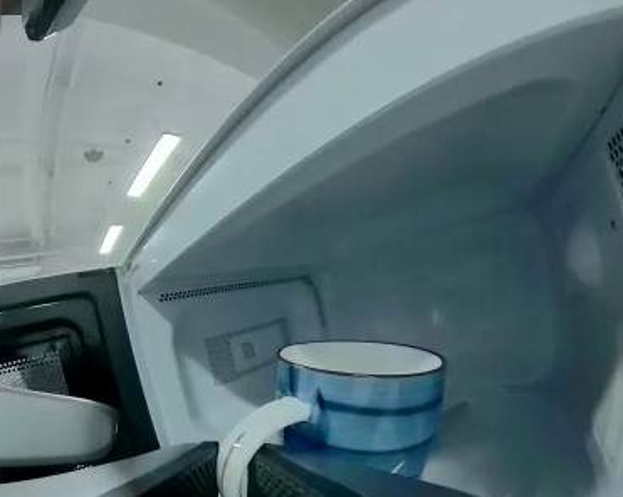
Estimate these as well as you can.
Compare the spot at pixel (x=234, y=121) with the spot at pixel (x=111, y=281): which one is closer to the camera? The spot at pixel (x=234, y=121)
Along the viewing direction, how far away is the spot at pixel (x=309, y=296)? 35.9 cm
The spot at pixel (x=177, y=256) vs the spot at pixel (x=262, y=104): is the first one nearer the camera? No
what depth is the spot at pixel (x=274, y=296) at 31.3 cm
